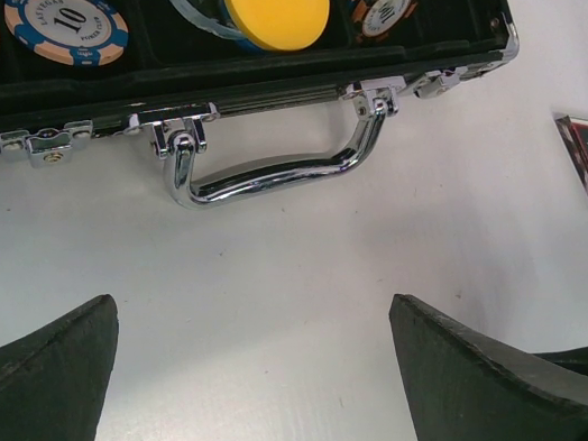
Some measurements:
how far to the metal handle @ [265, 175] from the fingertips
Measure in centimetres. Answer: 7.9
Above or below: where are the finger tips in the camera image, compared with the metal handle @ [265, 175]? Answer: below
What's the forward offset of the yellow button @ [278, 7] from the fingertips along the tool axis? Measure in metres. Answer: 0.124
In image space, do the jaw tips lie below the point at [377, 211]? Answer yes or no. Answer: yes
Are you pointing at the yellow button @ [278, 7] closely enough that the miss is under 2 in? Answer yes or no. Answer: yes
